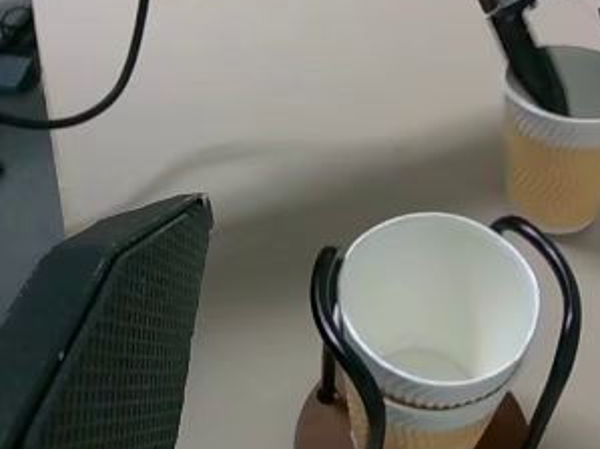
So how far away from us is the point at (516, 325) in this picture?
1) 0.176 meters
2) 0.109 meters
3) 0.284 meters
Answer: 3
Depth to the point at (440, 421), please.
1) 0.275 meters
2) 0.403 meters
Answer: 1
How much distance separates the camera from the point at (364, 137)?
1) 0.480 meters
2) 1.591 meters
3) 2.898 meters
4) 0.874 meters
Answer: 1
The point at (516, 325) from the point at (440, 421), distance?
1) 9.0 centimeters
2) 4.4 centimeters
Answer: 2
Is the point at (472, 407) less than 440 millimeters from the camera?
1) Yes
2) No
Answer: 1
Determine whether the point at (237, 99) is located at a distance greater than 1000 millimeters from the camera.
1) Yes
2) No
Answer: 2
